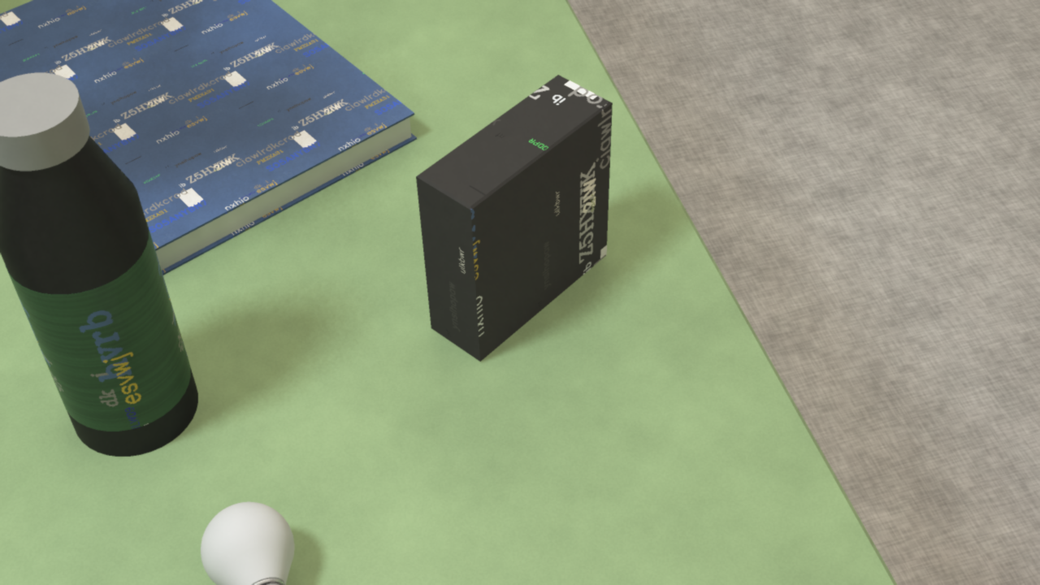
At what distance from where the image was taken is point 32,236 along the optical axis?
0.408 m

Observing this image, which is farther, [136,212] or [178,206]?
[178,206]

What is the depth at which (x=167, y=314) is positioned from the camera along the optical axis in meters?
0.460

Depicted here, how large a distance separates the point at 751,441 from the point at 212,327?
212 mm

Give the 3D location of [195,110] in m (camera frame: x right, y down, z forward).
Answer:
(-0.143, -0.081, 0.595)

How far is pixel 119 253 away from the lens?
0.422 m

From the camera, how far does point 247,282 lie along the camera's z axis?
1.778 ft

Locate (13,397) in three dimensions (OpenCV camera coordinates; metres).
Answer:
(-0.189, 0.039, 0.503)

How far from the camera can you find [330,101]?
1.960 feet

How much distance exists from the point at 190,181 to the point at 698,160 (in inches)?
47.20

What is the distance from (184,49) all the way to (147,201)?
104mm

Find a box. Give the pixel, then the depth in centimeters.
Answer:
(516, 214), 47.7 centimeters

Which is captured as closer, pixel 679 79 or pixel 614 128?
pixel 614 128

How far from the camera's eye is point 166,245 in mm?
540

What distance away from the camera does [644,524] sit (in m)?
0.459

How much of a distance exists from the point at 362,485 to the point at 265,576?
2.35 inches

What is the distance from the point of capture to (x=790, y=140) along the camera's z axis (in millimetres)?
1721

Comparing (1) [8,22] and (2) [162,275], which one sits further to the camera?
(1) [8,22]
